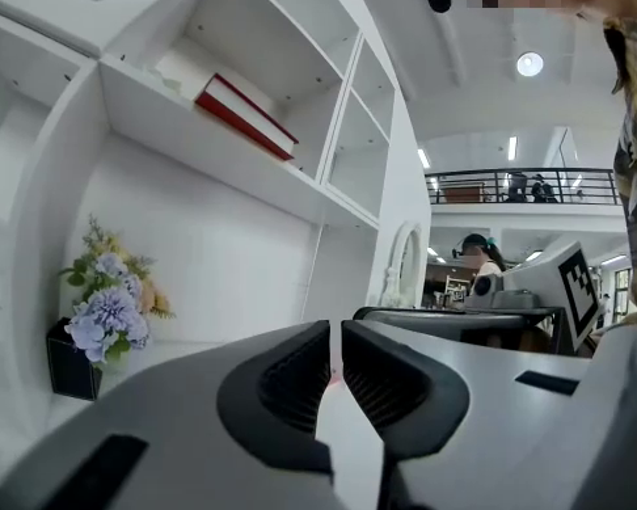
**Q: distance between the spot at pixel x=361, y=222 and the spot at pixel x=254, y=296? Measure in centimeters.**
Close to 38.5 centimeters.

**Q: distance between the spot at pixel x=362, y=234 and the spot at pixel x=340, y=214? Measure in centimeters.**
Close to 15.5 centimeters.

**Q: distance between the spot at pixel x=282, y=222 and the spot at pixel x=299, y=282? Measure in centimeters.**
Close to 22.6 centimeters.

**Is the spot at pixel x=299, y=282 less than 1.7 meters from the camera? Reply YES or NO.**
YES

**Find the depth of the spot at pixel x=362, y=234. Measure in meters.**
The depth is 0.646 meters.

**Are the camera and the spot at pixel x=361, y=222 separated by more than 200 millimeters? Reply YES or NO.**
YES

